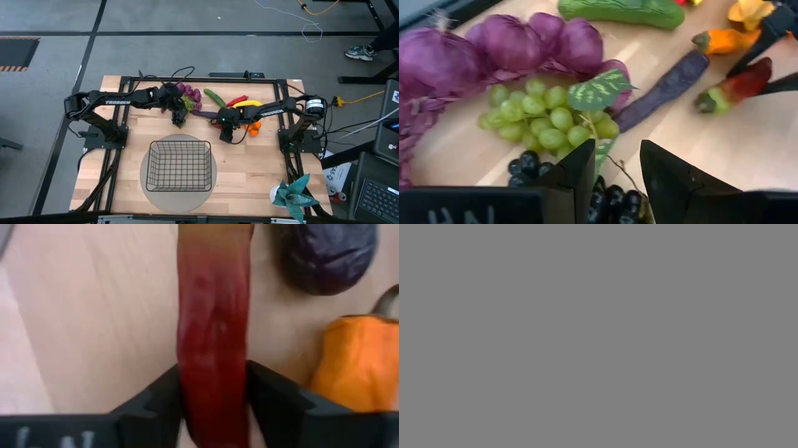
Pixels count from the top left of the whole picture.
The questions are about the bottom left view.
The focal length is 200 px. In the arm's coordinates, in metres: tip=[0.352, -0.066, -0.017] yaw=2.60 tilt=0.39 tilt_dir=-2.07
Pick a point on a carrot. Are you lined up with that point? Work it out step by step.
Carrot: pixel (352, 360)
Going straight down, the gripper lands at: (218, 370)
Gap right in the picture: about 0.051 m
Gap up in the picture: about 0.008 m
Picture right, in the arm's axes = (cos(yaw), sin(yaw)) = (cos(2.60), sin(2.60)) = (-0.857, 0.516)
Picture up, in the arm's axes = (-sin(yaw), cos(yaw)) = (-0.516, -0.857)
Move = gap right * picture right + gap up * picture up = 0.051 * (-0.857, 0.516) + 0.008 * (-0.516, -0.857) = (-0.048, 0.019) m
Goal = tip + move = (0.352, -0.066) + (-0.048, 0.019) = (0.304, -0.047) m
Distance to move = sqrt((-0.048)^2 + 0.019^2) = 0.052 m
Lined up (within 0.02 m)? 0.052 >= 0.02, so no
